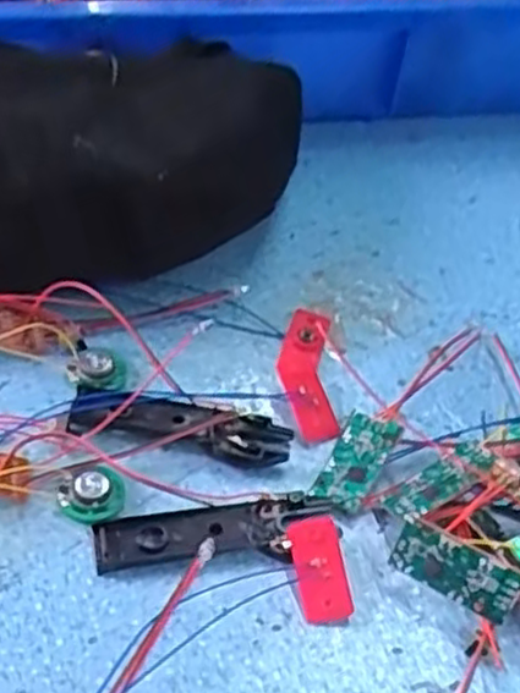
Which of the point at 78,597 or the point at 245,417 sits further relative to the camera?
the point at 245,417

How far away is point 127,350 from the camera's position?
0.407 m

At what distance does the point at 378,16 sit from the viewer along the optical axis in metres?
0.497

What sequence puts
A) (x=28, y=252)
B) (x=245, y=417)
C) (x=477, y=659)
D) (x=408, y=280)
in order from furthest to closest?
(x=408, y=280) > (x=28, y=252) > (x=245, y=417) > (x=477, y=659)

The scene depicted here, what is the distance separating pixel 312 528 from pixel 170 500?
0.060 m

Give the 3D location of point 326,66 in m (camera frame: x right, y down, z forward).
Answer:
(0.035, -0.146, 0.514)

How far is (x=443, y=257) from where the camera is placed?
1.548ft

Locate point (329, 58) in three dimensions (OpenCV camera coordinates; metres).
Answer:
(0.036, -0.150, 0.510)

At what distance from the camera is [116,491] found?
340 millimetres

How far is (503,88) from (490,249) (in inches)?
4.85

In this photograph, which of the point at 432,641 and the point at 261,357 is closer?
the point at 432,641

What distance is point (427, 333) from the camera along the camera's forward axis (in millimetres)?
431

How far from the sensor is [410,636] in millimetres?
311

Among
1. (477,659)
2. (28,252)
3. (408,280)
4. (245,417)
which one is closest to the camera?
(477,659)

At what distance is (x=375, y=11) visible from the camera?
1.620ft

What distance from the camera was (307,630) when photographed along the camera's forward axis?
0.310 meters

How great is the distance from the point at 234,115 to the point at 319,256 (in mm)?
79

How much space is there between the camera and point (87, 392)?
38.1 cm

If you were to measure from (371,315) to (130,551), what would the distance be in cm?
17.6

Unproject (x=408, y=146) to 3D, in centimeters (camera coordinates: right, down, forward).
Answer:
(8.4, -11.1, 54.2)

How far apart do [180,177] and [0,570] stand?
0.187 metres

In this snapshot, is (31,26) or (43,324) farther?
(31,26)

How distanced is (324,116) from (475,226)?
0.368 ft
